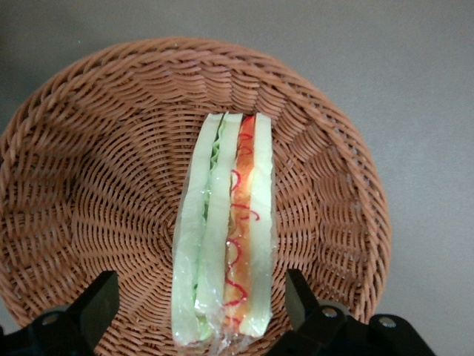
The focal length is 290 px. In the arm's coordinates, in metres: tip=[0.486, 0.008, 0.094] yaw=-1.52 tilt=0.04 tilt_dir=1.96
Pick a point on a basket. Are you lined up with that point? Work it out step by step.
Basket: at (96, 147)
Spot straight below the gripper: (217, 273)
Gap right in the picture ≈ -0.106 m
Gap up in the picture ≈ 0.068 m
Picture right, in the arm's axes = (cos(yaw), sin(yaw)) = (cos(-1.52), sin(-1.52)) = (0.051, -0.999)
Picture up, in the arm's axes = (-sin(yaw), cos(yaw)) = (0.999, 0.051)
Move = gap right × picture right + gap up × picture up = -0.106 × (0.051, -0.999) + 0.068 × (0.999, 0.051) = (0.063, 0.109) m
New position = tip + move = (0.486, 0.008) + (0.063, 0.109) = (0.549, 0.117) m
Distance to move = √(0.063² + 0.109²) = 0.126 m
Lined up (within 0.02 m)? 0.126 ≥ 0.02, so no
